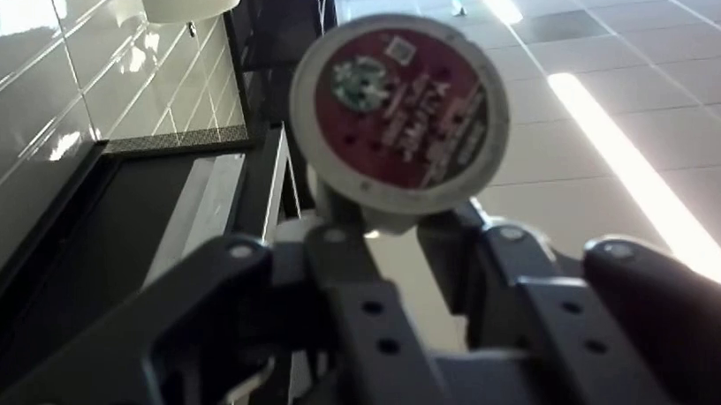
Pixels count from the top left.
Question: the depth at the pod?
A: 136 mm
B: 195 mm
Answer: A

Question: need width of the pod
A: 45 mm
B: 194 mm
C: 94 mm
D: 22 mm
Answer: A

